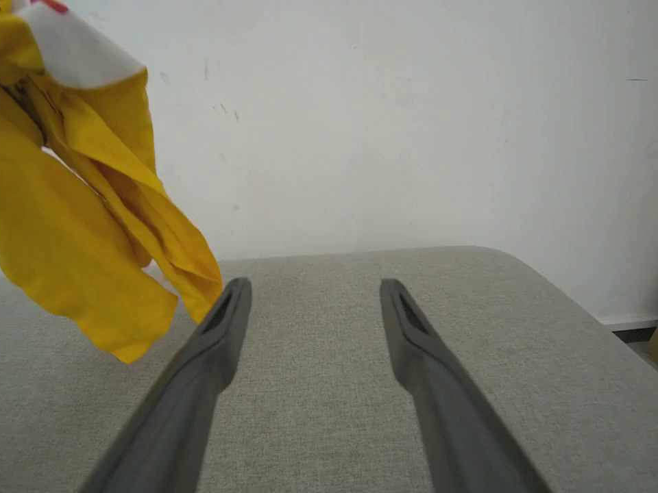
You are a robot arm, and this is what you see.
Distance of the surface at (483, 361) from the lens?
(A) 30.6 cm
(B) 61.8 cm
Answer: A
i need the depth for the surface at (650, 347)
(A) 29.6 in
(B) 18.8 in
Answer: A
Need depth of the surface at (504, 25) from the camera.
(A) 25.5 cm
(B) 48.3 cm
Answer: B
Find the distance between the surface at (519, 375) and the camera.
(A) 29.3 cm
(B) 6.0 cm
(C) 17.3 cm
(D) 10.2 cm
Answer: A
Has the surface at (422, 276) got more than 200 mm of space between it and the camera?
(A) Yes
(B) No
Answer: A
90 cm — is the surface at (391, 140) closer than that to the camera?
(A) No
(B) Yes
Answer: B
